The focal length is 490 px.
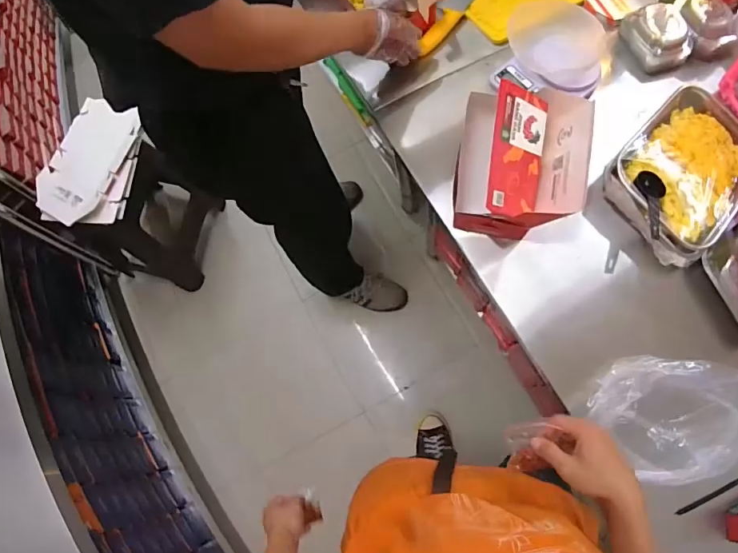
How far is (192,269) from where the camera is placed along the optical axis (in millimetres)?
1619

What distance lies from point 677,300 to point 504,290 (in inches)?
11.75

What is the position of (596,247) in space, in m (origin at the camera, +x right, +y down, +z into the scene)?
(0.366, -0.046, 0.734)

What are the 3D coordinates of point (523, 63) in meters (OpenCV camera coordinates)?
(0.254, -0.364, 0.747)

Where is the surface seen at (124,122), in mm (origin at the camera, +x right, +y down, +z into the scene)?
(-682, -402, 1173)

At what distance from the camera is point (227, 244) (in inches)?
66.33

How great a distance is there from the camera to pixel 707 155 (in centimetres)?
67.7

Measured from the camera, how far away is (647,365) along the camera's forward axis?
0.609 m

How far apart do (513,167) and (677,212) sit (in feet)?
1.036

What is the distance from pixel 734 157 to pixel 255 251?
1.430m

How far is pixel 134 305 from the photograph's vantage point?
5.567ft

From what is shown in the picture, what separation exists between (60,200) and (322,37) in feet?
3.113

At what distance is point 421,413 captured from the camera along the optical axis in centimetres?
143.1

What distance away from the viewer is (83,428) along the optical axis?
1061mm

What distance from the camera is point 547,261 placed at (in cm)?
72.7

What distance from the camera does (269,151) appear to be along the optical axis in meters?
0.873
